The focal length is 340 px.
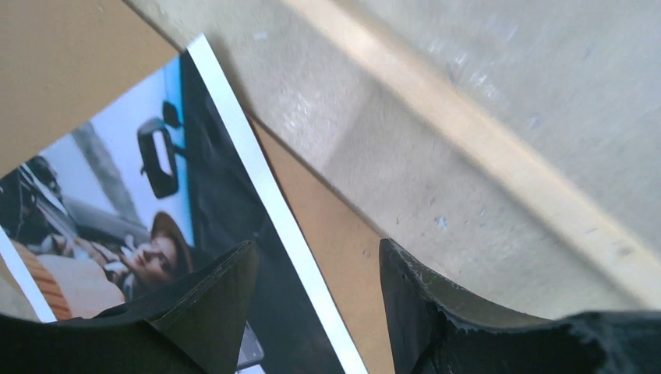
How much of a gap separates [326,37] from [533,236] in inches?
6.09

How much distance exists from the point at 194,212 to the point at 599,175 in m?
0.241

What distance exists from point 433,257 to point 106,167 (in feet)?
0.794

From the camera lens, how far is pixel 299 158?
205mm

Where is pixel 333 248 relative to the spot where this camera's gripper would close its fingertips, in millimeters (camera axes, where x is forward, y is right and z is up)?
(63, 6, -11)

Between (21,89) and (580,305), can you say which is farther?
(21,89)

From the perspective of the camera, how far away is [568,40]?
0.152m

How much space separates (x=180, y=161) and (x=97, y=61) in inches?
3.54

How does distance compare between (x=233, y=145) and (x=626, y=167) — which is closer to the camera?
(x=626, y=167)

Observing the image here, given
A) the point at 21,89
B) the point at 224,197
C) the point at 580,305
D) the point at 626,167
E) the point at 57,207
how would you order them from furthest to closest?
1. the point at 57,207
2. the point at 21,89
3. the point at 224,197
4. the point at 580,305
5. the point at 626,167

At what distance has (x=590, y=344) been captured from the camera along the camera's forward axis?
0.110 ft

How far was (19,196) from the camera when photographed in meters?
0.286

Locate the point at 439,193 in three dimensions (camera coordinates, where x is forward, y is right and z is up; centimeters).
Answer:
(18.6, 5.8, -0.2)

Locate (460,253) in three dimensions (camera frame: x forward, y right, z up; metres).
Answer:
(0.191, 0.071, -0.036)

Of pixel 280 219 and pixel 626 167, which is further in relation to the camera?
pixel 280 219

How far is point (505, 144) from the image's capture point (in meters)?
0.170

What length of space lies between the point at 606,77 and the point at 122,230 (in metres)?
0.322

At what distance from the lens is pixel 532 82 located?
0.160m

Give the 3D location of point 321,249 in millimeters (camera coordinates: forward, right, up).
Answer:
(214, -9, -38)

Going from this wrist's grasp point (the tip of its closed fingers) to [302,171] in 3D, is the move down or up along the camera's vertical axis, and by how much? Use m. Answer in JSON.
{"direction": "up", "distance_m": 0.037}

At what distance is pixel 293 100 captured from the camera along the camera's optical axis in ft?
0.643

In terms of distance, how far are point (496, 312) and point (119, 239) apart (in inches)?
11.21

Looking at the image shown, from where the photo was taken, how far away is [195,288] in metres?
0.088

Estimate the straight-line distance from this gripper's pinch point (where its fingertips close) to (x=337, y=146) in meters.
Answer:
0.070

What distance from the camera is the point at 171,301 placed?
0.255 feet

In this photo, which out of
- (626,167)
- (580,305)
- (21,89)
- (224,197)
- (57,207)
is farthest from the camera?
(57,207)

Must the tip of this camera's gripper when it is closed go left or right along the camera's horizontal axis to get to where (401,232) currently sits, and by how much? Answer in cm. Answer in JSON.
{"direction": "right", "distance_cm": 4.7}
